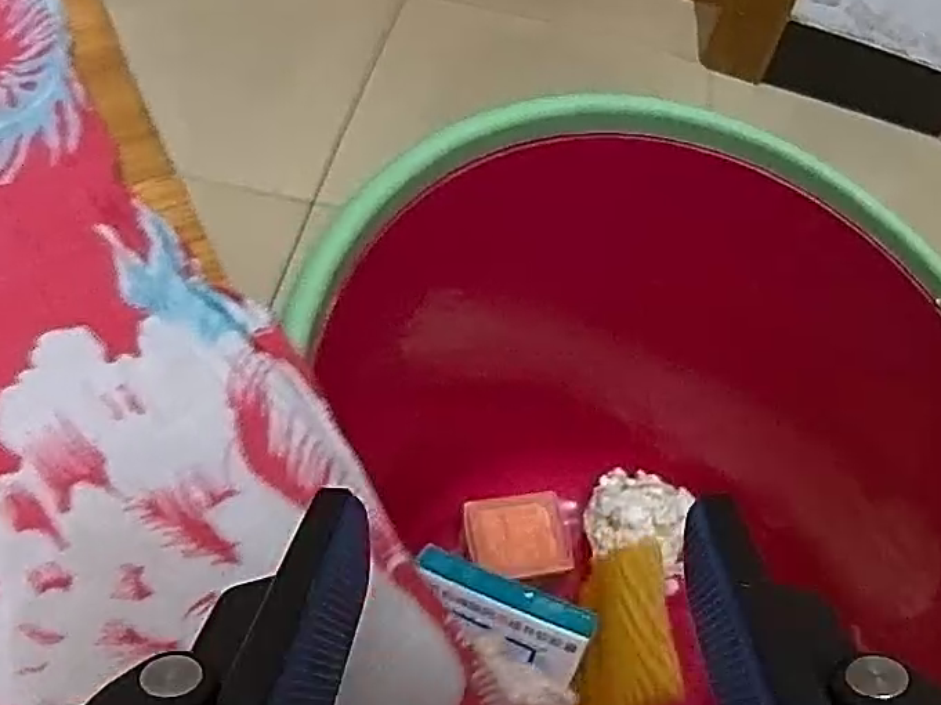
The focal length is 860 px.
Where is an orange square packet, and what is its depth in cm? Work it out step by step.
Pixel: (516, 535)
Edge pixels: (463, 543), (566, 532)
Size in pixels = √((566 − 463)² + (543 − 532)²) = 104 px
True size ≈ 5.2 cm
Distance = focal length × true size ÷ size in pixels = 860 × 5.2 ÷ 104 = 43.0 cm
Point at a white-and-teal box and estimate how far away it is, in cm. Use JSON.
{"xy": [510, 610], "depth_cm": 37.8}
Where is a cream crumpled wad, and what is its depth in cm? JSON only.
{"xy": [634, 508], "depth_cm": 43.1}
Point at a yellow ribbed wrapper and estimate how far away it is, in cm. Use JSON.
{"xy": [629, 637], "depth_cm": 38.6}
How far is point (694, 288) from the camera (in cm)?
35.5
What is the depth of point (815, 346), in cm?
34.4
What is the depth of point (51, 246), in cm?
19.4
